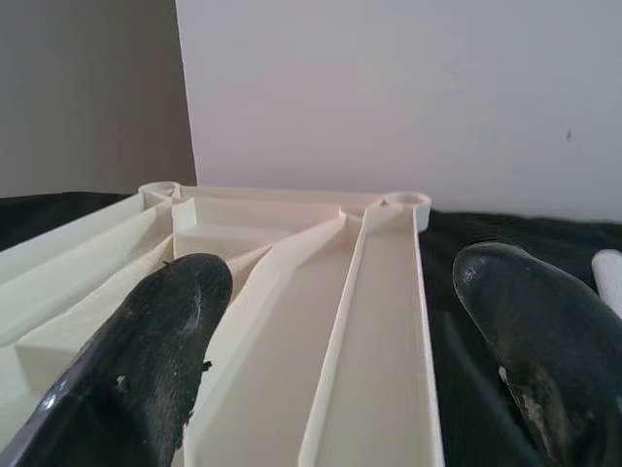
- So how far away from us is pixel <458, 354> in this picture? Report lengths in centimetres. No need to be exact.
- 24cm.
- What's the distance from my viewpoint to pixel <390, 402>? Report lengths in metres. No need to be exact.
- 0.18m.
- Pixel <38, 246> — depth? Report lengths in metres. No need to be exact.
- 0.35m.
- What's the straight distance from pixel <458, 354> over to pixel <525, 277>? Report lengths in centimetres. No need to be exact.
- 18cm.
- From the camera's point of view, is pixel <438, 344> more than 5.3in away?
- Yep.
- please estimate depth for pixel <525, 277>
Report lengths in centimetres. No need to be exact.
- 8cm.
